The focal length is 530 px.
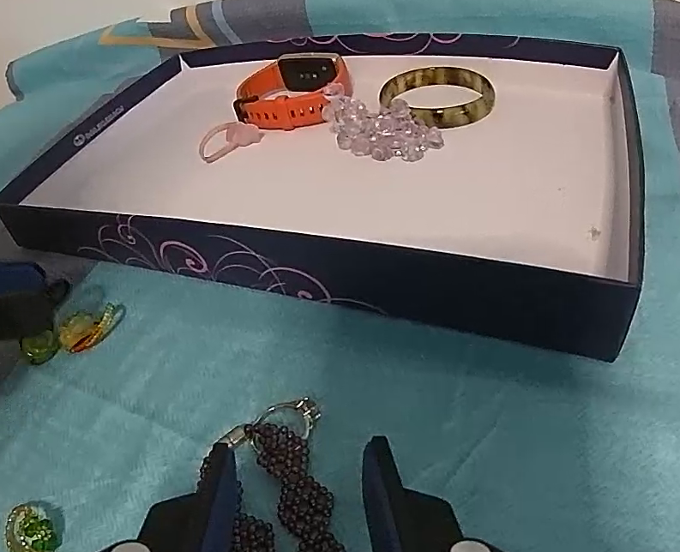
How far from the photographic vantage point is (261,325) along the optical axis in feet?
0.59

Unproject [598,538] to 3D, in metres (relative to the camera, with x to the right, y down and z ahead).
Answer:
(0.065, 0.062, 0.106)

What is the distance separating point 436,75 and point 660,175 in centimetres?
14.3

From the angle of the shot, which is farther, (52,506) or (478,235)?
(478,235)

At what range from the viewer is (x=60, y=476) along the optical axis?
0.15 m

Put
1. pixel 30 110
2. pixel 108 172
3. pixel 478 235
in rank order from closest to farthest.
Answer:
pixel 478 235, pixel 108 172, pixel 30 110

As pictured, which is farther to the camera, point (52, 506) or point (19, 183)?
point (19, 183)

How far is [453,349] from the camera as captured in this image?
15.7cm

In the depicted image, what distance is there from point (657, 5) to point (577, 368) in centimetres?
28.4

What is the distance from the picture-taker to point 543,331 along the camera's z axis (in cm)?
14.5

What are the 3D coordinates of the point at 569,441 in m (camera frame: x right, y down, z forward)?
(0.063, 0.043, 0.127)

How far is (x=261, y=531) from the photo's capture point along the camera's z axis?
12.5cm

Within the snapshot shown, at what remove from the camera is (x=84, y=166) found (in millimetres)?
290

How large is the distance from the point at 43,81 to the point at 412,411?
0.61m

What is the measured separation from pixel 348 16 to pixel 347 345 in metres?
0.30

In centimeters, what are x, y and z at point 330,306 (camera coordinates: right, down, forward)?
(-0.3, 1.0, 18.0)

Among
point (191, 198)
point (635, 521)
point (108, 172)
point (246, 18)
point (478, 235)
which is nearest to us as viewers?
point (635, 521)

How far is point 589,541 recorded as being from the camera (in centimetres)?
10.6

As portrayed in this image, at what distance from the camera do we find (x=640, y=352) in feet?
0.47

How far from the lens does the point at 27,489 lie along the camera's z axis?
0.474ft

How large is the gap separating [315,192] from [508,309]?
0.374ft

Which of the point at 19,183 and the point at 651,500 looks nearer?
the point at 651,500

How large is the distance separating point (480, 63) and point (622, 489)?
0.785 feet
